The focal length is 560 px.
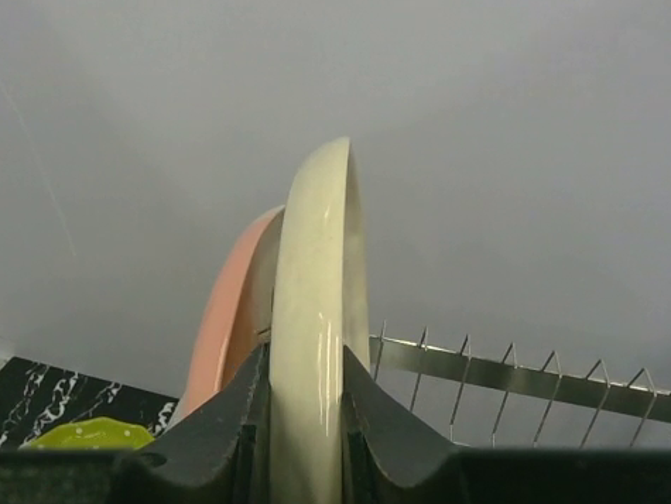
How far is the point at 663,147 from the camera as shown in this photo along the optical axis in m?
0.456

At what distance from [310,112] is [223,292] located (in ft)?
1.068

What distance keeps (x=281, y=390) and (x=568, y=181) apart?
44.4 cm

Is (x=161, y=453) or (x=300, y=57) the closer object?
(x=161, y=453)

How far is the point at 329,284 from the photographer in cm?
11.3

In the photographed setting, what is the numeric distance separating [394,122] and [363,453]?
0.435 m

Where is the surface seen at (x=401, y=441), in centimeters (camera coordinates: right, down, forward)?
(1.0, 2.8, 8.0)

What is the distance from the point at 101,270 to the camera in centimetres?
66.6

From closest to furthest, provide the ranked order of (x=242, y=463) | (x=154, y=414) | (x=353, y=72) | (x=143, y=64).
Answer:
(x=242, y=463)
(x=353, y=72)
(x=143, y=64)
(x=154, y=414)

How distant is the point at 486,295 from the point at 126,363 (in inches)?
19.91

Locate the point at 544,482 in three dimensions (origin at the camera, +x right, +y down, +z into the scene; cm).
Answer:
(1.2, 1.4, 3.2)

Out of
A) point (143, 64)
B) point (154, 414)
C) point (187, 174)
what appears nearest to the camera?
point (143, 64)

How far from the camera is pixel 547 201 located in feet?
1.641

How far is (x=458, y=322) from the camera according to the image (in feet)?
1.964

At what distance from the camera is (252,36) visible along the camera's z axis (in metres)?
0.469

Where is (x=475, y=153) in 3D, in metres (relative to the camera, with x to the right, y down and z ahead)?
(0.120, -0.085, 0.489)

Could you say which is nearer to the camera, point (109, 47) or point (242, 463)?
point (242, 463)

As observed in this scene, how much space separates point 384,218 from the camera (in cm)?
54.4

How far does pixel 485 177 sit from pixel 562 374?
0.625 feet

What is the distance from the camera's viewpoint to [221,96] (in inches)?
19.91

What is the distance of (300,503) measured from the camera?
0.317ft

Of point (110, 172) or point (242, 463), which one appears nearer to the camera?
point (242, 463)

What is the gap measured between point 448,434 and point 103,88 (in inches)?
22.10
